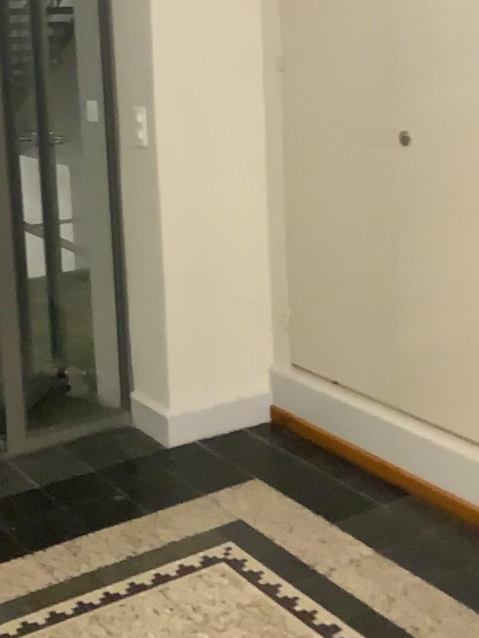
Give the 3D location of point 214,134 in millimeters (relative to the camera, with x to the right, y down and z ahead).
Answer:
(-89, -650, 3801)

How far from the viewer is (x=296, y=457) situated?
12.5 ft

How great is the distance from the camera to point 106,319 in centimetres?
424

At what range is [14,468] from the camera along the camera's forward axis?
380 centimetres

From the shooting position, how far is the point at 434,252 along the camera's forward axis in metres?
3.29

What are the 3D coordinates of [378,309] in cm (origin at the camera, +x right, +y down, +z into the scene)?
(45, -3, 357)

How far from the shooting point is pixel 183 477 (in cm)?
369

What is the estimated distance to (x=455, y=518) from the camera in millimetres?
3328

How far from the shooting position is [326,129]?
3616mm

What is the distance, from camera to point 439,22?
3078 millimetres

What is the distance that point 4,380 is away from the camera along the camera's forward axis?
395 centimetres

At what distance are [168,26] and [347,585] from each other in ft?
6.10

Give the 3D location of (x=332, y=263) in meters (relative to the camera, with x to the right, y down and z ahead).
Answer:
(0.32, -0.19, 3.73)
